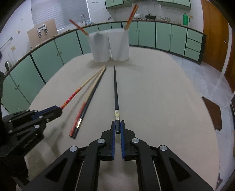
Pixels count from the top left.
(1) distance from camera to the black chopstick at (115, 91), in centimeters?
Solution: 18.8 centimeters, roughly.
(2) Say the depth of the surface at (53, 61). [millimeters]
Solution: 1085 millimeters, roughly.
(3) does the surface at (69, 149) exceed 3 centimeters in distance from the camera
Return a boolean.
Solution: true
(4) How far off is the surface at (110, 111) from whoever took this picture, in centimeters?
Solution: 17.1 centimeters or so.
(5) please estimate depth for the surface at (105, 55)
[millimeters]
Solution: Roughly 313 millimeters.
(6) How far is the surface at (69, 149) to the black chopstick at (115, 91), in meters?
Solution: The distance is about 0.146 meters.
